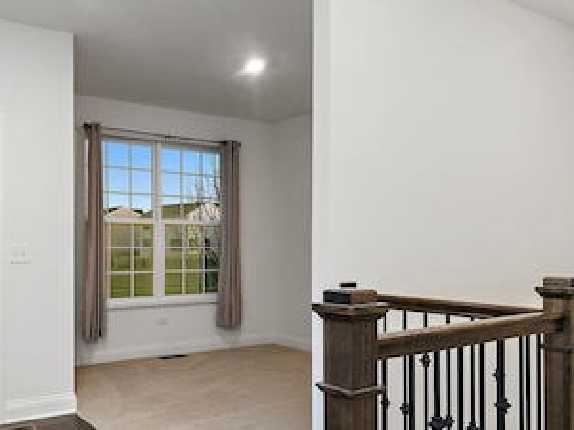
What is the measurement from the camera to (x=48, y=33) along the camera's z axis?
12.3 ft

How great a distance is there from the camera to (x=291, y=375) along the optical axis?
506 cm

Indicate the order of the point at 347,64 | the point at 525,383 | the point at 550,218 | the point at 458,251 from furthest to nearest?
the point at 550,218, the point at 458,251, the point at 347,64, the point at 525,383

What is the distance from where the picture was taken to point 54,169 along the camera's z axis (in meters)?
3.72

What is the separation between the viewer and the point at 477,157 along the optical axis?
354 cm

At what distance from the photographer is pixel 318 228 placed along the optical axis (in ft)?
9.12

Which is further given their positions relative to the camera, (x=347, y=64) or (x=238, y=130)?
(x=238, y=130)

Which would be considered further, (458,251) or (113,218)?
(113,218)

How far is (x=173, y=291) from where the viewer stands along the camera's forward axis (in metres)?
6.13

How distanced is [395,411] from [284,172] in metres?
4.21

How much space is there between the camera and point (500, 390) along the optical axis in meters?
1.90

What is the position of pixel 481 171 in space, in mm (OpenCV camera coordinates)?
(1122, -250, 3557)

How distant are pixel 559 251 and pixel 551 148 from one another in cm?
71

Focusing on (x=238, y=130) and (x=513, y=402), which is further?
(x=238, y=130)

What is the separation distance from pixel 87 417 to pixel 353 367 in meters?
2.86

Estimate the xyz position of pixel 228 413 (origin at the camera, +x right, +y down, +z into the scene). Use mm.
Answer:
(-419, 1392, 3849)

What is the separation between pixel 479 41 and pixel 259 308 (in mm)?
4080

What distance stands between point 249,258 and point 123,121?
7.11ft

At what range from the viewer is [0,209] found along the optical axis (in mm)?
3460

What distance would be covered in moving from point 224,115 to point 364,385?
543 centimetres

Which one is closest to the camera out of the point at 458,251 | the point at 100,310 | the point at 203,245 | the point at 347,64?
the point at 347,64

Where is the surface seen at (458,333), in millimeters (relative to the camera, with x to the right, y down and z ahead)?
(475, 342, 1673)

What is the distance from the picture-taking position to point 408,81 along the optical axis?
3.14 m
